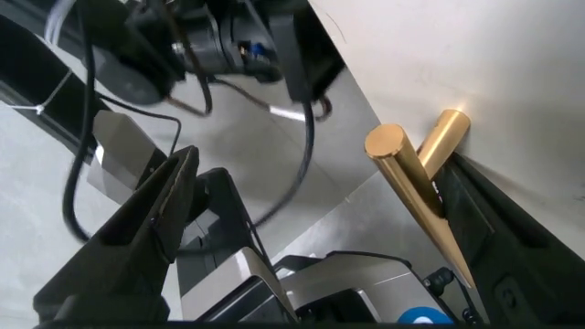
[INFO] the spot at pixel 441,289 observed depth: 55.1cm.
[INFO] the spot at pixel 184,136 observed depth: 65.2cm.
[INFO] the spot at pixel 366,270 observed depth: 63.5cm.
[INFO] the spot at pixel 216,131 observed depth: 65.6cm.
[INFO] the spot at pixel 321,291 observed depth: 68.0cm.
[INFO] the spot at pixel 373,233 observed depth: 82.8cm.
